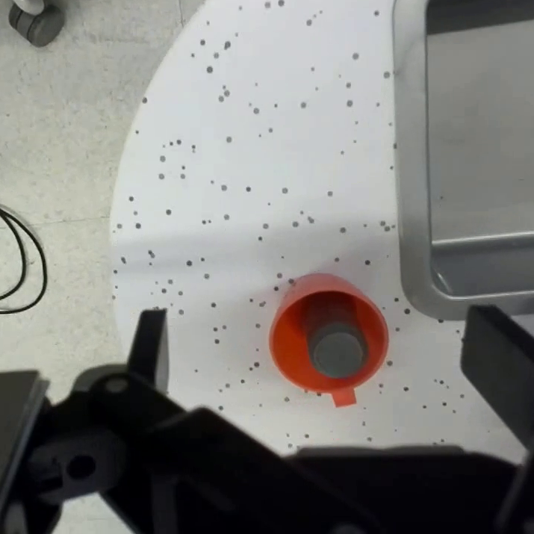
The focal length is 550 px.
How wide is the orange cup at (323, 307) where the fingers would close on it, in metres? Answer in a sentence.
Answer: The orange cup at (323, 307) has a width of 0.059 metres.
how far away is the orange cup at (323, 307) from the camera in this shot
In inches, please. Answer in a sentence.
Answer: The orange cup at (323, 307) appears at a camera distance of 10.6 inches.
